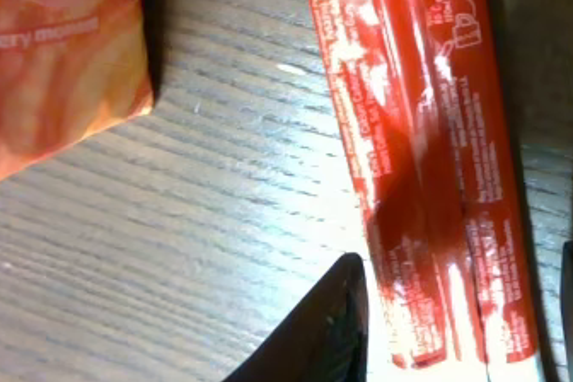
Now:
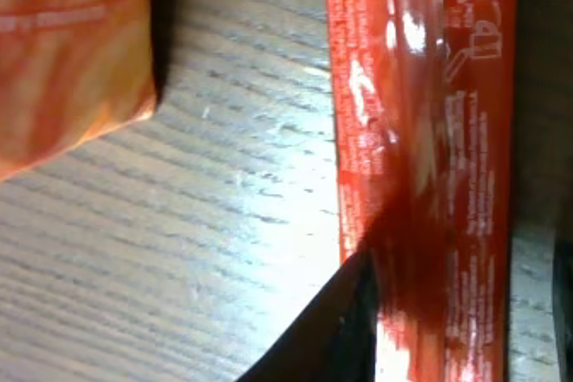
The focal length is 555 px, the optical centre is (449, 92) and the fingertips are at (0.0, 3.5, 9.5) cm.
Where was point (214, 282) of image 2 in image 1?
[213, 256]
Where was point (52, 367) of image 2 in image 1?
[82, 330]
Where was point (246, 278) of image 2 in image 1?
[240, 253]
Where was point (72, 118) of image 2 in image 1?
[73, 117]
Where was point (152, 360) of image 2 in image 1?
[165, 325]
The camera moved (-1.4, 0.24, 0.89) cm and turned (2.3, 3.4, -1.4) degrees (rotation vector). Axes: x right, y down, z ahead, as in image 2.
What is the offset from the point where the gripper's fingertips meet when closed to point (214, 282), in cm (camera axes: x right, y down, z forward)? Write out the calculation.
Same point in image 1: (213, 256)
Lens distortion: small
Without the rotation = (213, 256) rotated by (-2.3, -3.4, 1.4) degrees = (165, 279)
Parallax in x = 165 - 214 = -49 px
Pixels from centre = 165 - 449 = -284 px
Depth = (focal length × move right - pixels from centre × move ahead) / parallax = (555 × (-1.4) - (-284) × 0.89) / (-49) = (-777 - (-252.76)) / (-49) = -524.24 / (-49) = 10.7 cm
Right of the camera = (x - centre x) × depth / focal length = (214 - 449) × 10.7 / 555 = -4.5 cm
Down from the camera = (y - centre y) × depth / focal length = (282 - 92) × 10.7 / 555 = 3.7 cm
From the fingertips = (right, down, depth) - fingertips = (-4.5, 3.7, 10.7) - (0.0, 3.5, 9.5) = (-4.5, 0.2, 1.2) cm
Would closing now pinch that exact spot? maybe
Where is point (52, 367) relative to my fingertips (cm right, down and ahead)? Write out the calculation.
Same point in image 1: (82, 330)
Lens distortion: small
Without the rotation = (82, 330) rotated by (-2.3, -3.4, 1.4) degrees = (19, 358)
Parallax in x = 19 - 52 = -33 px
Pixels from centre = 19 - 449 = -430 px
Depth = (focal length × move right - pixels from centre × move ahead) / parallax = (555 × (-1.4) - (-430) × 0.89) / (-33) = (-777 - (-382.7)) / (-33) = -394.3 / (-33) = 11.9 cm
Right of the camera = (x - centre x) × depth / focal length = (52 - 449) × 11.9 / 555 = -8.5 cm
Down from the camera = (y - centre y) × depth / focal length = (367 - 92) × 11.9 / 555 = 5.9 cm
From the fingertips = (right, down, depth) - fingertips = (-8.5, 5.9, 11.9) - (0.0, 3.5, 9.5) = (-8.5, 2.4, 2.4) cm
Would closing now pinch that exact spot? no
